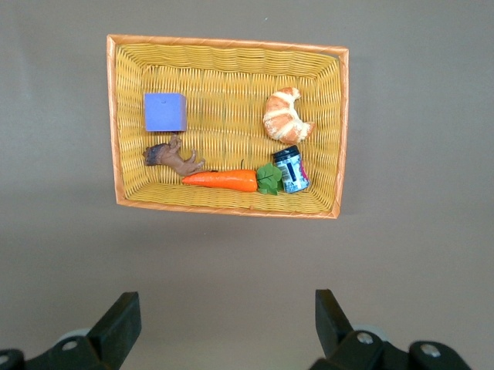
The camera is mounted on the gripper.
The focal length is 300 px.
Query: Tell me the along-axis distance from the gripper's tips to the cube located at column 165, row 113.
Result: Estimated 356 millimeters.
Query: In the hand cam, gripper up or down to aim squarely at the cube located at column 165, row 113?
Result: In the picture, up.
Query: For alignment with the cube located at column 165, row 113, is a rightward move of the end effector required? Return a boolean.
Result: false
